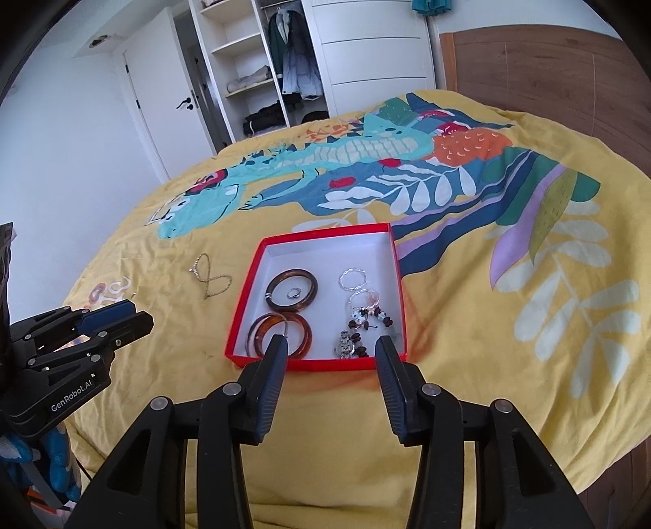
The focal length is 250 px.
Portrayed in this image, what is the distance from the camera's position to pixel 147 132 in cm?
165.3

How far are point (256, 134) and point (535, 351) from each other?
1.877m

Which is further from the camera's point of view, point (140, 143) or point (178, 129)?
point (140, 143)

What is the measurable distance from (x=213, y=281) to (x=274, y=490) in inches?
13.68

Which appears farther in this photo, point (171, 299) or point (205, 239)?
point (205, 239)

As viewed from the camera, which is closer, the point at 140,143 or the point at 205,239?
the point at 205,239

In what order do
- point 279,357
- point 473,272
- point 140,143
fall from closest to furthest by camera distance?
point 279,357 → point 473,272 → point 140,143

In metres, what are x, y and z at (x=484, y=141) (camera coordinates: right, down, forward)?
(0.351, -0.313, 0.434)

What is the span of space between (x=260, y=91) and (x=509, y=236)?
78.36 inches

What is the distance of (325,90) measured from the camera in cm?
123.5

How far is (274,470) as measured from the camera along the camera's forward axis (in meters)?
0.185

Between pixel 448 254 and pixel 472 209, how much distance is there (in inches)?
4.98

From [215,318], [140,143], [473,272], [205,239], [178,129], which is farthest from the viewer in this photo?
[140,143]

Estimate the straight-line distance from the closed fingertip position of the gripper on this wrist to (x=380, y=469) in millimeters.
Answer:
145

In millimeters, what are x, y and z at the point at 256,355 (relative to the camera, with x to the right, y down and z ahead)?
(-92, 95, 287)

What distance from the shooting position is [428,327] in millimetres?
257

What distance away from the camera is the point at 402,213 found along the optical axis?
0.414 meters

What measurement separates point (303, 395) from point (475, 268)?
0.837 feet

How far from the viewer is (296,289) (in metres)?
0.355

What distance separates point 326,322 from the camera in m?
0.307

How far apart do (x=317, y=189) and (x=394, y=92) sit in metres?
1.274

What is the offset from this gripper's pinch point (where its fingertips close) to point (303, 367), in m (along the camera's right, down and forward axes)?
(-0.031, 0.058, 0.124)

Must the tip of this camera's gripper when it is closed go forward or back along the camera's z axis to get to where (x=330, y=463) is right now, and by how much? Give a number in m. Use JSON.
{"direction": "forward", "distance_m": 0.053}

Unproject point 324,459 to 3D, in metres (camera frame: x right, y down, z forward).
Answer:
(-0.006, 0.165, 0.186)

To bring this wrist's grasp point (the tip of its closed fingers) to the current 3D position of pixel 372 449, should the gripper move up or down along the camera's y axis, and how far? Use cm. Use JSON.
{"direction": "down", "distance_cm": 11.9}

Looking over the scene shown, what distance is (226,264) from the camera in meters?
0.436

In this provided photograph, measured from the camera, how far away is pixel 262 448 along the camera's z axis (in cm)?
20.2
